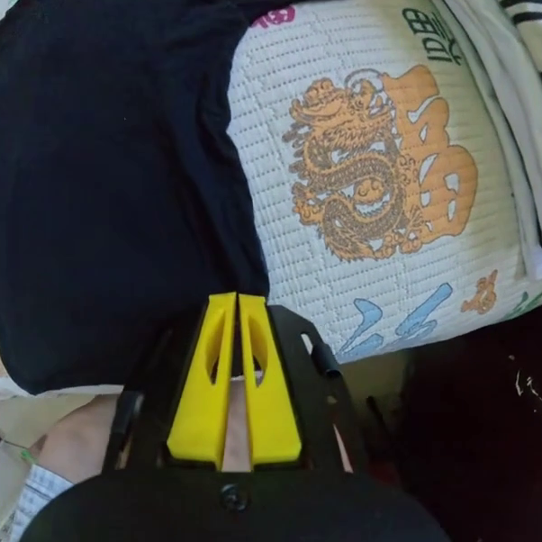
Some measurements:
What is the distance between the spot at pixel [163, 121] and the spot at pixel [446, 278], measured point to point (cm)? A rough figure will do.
Roughly 33 centimeters in a straight line.
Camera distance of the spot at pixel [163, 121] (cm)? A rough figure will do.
About 20 centimeters from the camera.
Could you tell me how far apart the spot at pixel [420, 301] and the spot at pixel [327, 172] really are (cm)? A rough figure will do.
Close to 17 centimeters.
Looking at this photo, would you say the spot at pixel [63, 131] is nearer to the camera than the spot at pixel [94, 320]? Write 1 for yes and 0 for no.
1
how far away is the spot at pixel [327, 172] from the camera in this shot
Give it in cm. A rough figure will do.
I'd say 22 centimeters.
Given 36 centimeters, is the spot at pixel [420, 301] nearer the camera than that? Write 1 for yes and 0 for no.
1
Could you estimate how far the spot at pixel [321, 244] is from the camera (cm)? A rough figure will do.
Looks like 24 centimeters.
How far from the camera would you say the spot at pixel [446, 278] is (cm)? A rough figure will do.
Estimated at 25 centimeters.
